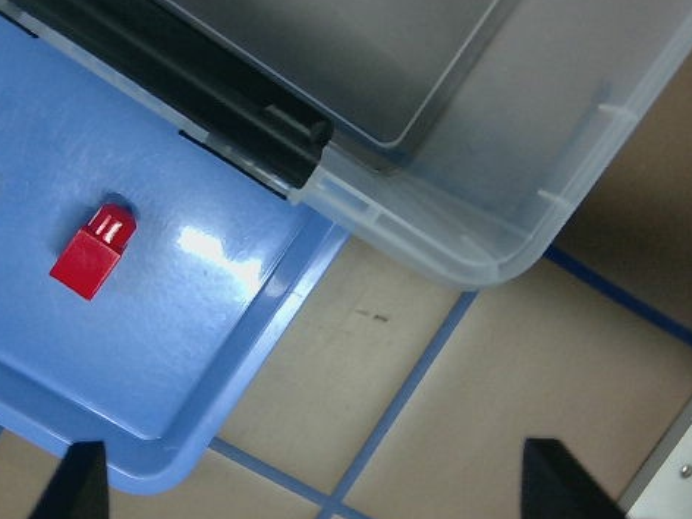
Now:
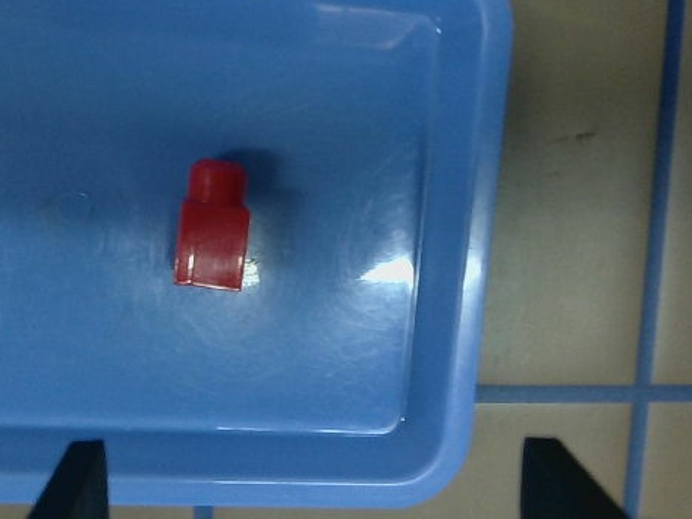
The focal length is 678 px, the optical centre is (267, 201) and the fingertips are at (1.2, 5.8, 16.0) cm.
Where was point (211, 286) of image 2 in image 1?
[71, 289]
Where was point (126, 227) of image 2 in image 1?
[43, 219]
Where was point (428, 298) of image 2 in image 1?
[218, 367]
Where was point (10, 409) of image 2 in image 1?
out of view
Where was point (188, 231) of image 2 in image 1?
[75, 247]
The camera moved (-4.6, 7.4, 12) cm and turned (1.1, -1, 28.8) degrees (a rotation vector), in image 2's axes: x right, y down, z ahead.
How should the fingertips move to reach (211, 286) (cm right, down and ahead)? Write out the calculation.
In image 1: (71, 289)
Lens distortion: small
With the camera's turn undone = (71, 289) rotated by (-1.1, 1, -28.8) degrees = (152, 382)
Shift in y = 382 - 286 = 96 px
Pixels from centre = 382 - 201 = 181 px
Depth = (focal length · move down - pixels from centre · move ahead) / shift = (678 · 7.4 - 181 · 12) / 96 = (5017.2 - 2172) / 96 = 2845.2 / 96 = 29.6 cm
Right of the camera = (x - centre x) · depth / focal length = (211 - 267) · 29.6 / 678 = -2.4 cm
Down from the camera = (y - centre y) · depth / focal length = (286 - 201) · 29.6 / 678 = 3.7 cm
From the fingertips = (right, down, depth) - fingertips = (-2.4, 3.7, 29.6) - (1.2, 5.8, 16.0) = (-3.6, -2.1, 13.6) cm
Between the fingers? no
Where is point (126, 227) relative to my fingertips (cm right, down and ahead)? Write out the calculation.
In image 1: (43, 219)
Lens distortion: small
With the camera's turn undone = (43, 219) rotated by (-1.1, 1, -28.8) degrees = (94, 334)
Shift in y = 334 - 227 = 107 px
Pixels from centre = 334 - 201 = 133 px
Depth = (focal length · move down - pixels from centre · move ahead) / shift = (678 · 7.4 - 133 · 12) / 107 = (5017.2 - 1596) / 107 = 3421.2 / 107 = 32.0 cm
Right of the camera = (x - centre x) · depth / focal length = (126 - 267) · 32.0 / 678 = -6.7 cm
Down from the camera = (y - centre y) · depth / focal length = (227 - 201) · 32.0 / 678 = 1.2 cm
From the fingertips = (right, down, depth) - fingertips = (-6.7, 1.2, 32.0) - (1.2, 5.8, 16.0) = (-7.9, -4.6, 16.0) cm
Between the fingers? no
